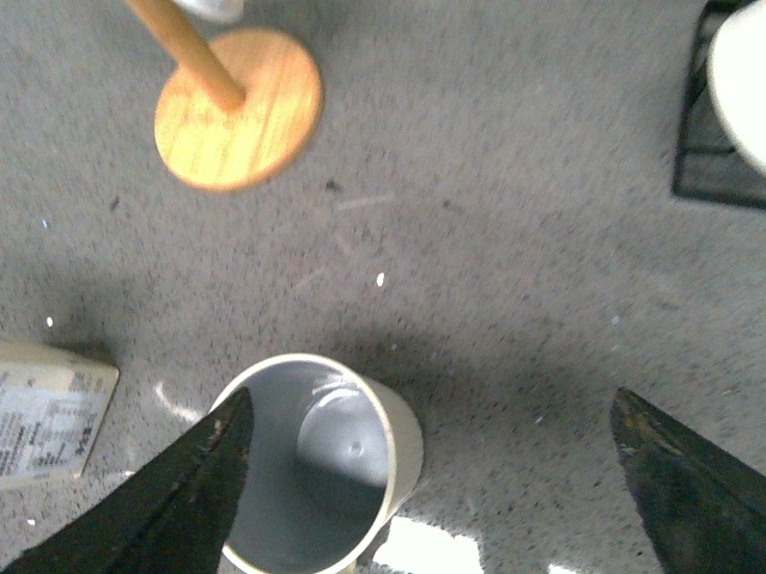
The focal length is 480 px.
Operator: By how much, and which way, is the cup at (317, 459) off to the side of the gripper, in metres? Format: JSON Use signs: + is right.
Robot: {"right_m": -0.045}
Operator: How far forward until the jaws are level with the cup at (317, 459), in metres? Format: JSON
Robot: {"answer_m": 0.106}
